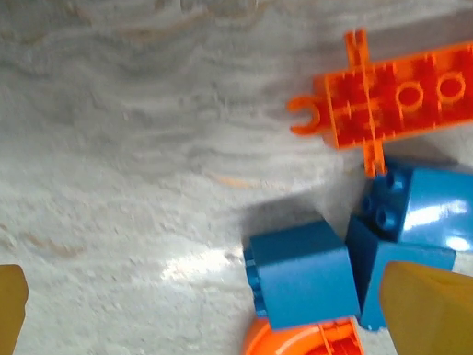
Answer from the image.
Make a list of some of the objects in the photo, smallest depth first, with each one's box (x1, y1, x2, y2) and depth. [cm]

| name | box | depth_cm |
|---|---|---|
| blue toy block | [245, 221, 359, 330] | 14.7 |
| blue toy block | [346, 216, 456, 331] | 15.0 |

